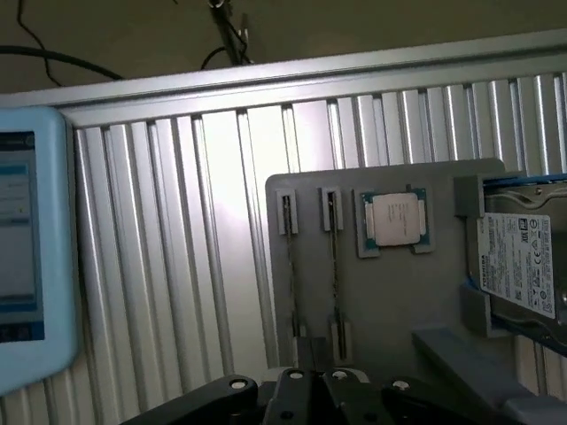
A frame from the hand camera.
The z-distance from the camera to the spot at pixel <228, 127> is 305mm.
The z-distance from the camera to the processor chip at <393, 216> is 285mm.
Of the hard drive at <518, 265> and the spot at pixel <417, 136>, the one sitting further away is the spot at pixel <417, 136>.
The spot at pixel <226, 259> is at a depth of 308mm.
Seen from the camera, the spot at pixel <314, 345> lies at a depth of 139mm.
